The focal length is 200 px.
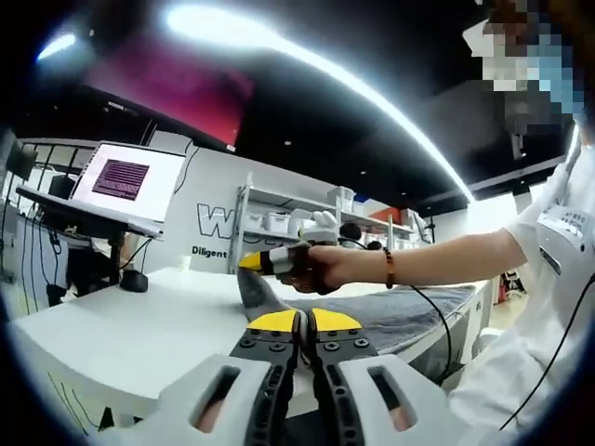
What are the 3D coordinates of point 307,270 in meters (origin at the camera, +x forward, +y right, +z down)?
(0.339, 0.012, 0.085)

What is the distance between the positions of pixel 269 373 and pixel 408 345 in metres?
0.183

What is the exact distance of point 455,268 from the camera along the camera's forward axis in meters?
0.218

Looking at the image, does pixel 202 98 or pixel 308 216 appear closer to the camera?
pixel 202 98

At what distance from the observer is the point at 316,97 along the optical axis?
203.1 cm

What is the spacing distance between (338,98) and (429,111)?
130.3 centimetres

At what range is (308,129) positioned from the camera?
2.609 meters

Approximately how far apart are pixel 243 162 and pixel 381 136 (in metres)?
2.288

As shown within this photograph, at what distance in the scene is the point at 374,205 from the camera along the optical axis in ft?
15.274

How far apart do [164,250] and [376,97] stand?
126.89 inches

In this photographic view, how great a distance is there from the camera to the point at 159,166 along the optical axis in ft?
1.389

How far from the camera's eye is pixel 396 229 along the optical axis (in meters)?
4.150

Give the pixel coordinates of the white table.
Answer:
[139, 325]

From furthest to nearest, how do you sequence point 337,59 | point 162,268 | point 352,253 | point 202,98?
1. point 162,268
2. point 337,59
3. point 202,98
4. point 352,253

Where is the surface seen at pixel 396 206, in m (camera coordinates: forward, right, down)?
(4.908, 2.611, -0.422)

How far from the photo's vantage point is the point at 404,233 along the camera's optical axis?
14.566 feet

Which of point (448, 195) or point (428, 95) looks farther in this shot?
point (448, 195)

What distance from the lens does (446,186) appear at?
3.737 meters
